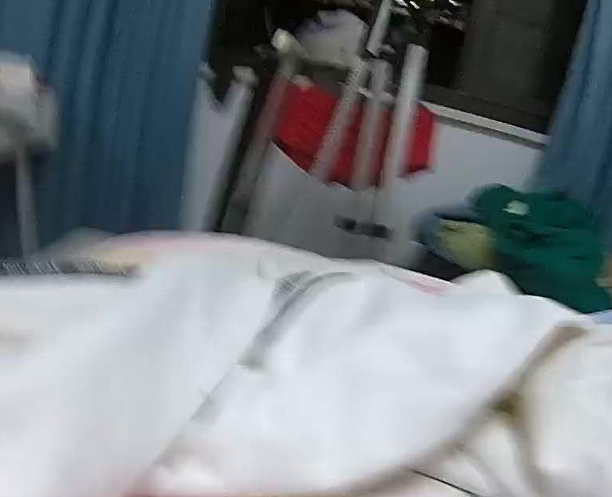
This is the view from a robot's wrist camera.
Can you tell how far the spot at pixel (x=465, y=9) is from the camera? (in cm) ~187.7 centimetres
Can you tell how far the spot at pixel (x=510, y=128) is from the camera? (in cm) ~180.2 centimetres
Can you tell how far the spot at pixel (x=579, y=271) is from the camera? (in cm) ~135.2 centimetres
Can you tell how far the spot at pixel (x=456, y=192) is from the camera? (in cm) ~185.1 centimetres
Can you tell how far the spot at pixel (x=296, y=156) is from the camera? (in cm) ~150.6 centimetres
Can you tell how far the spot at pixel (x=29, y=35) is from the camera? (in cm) ~176.4 centimetres
